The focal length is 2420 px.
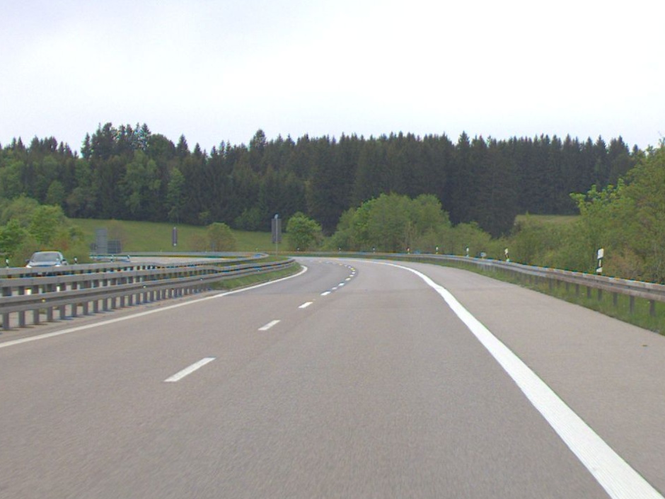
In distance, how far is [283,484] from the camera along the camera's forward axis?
15444 mm

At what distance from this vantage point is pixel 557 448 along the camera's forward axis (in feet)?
59.5

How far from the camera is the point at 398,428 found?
19973mm

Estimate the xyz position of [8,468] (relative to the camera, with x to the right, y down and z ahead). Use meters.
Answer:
(-2.22, 1.49, 16.67)

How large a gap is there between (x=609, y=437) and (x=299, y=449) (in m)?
2.67

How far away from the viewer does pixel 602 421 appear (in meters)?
20.6

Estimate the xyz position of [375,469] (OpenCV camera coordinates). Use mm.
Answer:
(294, 1492, 16514)

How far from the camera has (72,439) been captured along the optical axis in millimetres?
18853

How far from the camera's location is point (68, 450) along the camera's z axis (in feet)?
59.3

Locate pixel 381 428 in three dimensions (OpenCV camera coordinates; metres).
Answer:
(0.41, 1.46, 19.97)

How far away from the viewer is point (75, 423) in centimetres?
2070

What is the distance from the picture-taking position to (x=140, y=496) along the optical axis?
14.7m

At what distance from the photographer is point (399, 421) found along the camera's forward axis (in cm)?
2077

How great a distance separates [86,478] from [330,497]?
1997 millimetres
